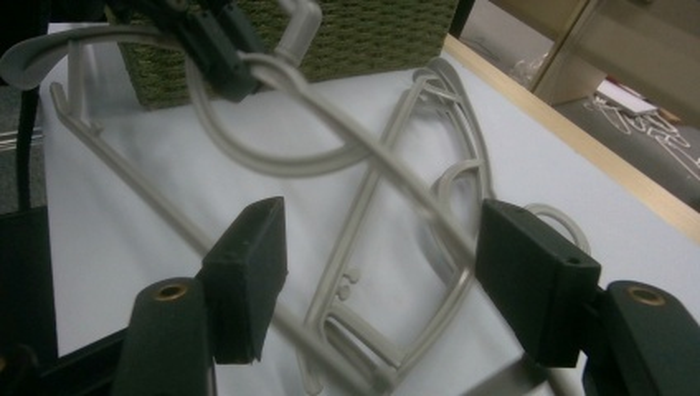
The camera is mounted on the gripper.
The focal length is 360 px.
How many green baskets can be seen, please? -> Just one
Along the viewing direction, how far away is the basket at (372, 33) in inches? -> 16.2 in.
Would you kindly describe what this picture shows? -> Black gripper fingers are in front of grey plastic clothes hangers on a white table, with a green basket behind them and more hangers in the background at the right.
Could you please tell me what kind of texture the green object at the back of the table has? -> A woven texture
Camera distance of the spot at pixel (656, 94) in inches? -> 53.4 in.
